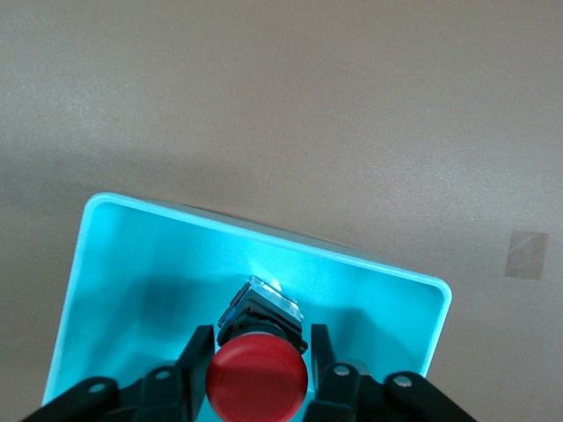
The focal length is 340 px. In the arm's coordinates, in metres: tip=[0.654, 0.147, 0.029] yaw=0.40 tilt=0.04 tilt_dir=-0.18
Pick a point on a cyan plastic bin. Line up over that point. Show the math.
Cyan plastic bin: at (114, 263)
Where the gripper would land: (262, 343)
Gap right in the picture ≈ -0.063 m
Gap up in the picture ≈ 0.044 m
Picture right, in the arm's axes = (cos(yaw), sin(yaw)) = (cos(0.40), sin(0.40)) = (0.921, 0.389)
Picture up, in the arm's axes = (-sin(yaw), cos(yaw)) = (-0.389, 0.921)
Move = gap right × picture right + gap up × picture up = -0.063 × (0.921, 0.389) + 0.044 × (-0.389, 0.921) = (-0.075, 0.016) m
Target = tip + move = (0.654, 0.147) + (-0.075, 0.016) = (0.579, 0.163) m
Distance to move = √((-0.075)² + 0.016²) = 0.077 m
Lined up before the move (within 0.02 m)? 0.077 ≥ 0.02, so no
